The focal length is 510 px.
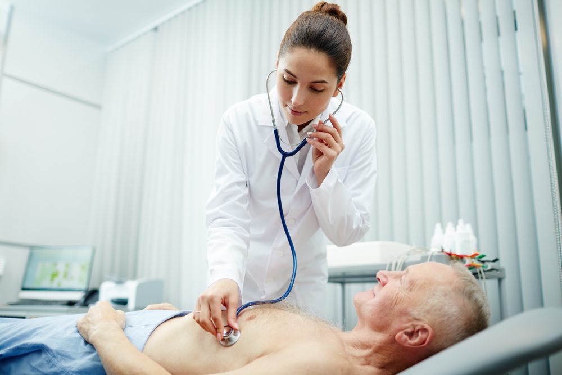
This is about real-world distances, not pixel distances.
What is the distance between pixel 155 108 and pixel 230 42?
91 cm

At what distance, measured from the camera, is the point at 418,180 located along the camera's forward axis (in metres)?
2.63

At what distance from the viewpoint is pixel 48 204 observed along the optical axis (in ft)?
13.5

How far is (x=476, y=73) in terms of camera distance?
8.27 ft

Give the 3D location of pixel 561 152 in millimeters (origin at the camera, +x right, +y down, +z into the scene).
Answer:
(1107, -140, 2006)

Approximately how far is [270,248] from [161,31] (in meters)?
3.36

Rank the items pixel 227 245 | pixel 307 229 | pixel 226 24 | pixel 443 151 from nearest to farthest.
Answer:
pixel 227 245, pixel 307 229, pixel 443 151, pixel 226 24

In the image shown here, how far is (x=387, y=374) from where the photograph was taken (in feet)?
3.70

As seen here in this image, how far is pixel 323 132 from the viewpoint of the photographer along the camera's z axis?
4.29 ft

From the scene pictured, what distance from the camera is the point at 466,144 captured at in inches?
98.0

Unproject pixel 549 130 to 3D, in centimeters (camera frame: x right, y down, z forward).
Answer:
(104, -22, 198)

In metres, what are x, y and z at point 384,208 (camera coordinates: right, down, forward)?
(0.55, 0.11, 2.72)

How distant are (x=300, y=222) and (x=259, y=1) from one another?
99.6 inches

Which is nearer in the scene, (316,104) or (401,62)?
(316,104)

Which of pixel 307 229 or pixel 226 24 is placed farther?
pixel 226 24

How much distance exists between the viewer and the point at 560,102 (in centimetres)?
205

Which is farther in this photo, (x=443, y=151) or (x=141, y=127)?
(x=141, y=127)

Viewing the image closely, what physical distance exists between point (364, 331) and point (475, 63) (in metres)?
1.83

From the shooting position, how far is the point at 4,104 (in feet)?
13.0

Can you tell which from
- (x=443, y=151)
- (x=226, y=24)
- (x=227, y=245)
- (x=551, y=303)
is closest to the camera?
(x=227, y=245)

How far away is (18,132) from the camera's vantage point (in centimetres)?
402

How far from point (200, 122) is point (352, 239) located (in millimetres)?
2481

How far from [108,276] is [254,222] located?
2.39 m
